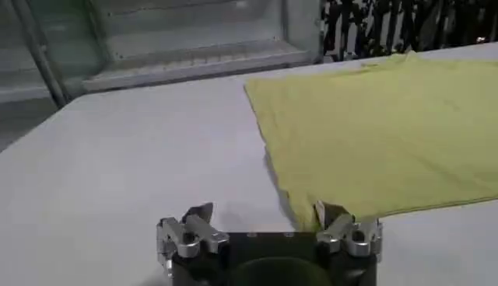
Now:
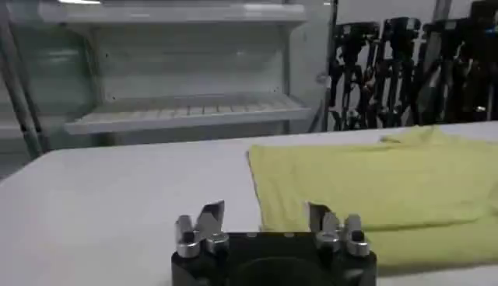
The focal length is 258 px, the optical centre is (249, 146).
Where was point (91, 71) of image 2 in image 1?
[97, 33]
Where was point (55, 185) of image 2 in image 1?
[93, 116]
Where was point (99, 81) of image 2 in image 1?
[105, 41]
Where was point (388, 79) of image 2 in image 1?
[387, 15]
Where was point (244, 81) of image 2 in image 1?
[244, 30]
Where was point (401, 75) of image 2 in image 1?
[400, 10]
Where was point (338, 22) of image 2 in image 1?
out of view
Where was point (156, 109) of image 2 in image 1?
[162, 63]
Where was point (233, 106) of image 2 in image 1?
[234, 55]
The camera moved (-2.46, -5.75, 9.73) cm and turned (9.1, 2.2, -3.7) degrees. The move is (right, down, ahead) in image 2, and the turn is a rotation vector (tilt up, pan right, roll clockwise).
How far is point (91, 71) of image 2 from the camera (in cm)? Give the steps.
Match in image 1: (97, 33)
Lens distortion: small
With the camera's turn undone = (97, 33) rotated by (-9.1, -2.2, 3.7) degrees = (99, 68)
Parallax in x = 99 - 91 = 8 px, too small to triangulate
Depth ≈ 114.9 cm
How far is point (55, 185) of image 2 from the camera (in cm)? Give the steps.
Match in image 1: (93, 116)
Lens distortion: small
With the camera's turn undone = (93, 116) rotated by (-9.1, -2.2, 3.7) degrees = (82, 146)
Parallax in y = 146 - 185 = -39 px
Pixels from centre = 146 - 146 = 0 px
Depth = (focal length * move down - pixels from centre * move ahead) / parallax = (258 * (-5.75) - 0 * 9.73) / (-39) = (-1483.5 - 0) / (-39) = -1483.5 / (-39) = 38.0 cm
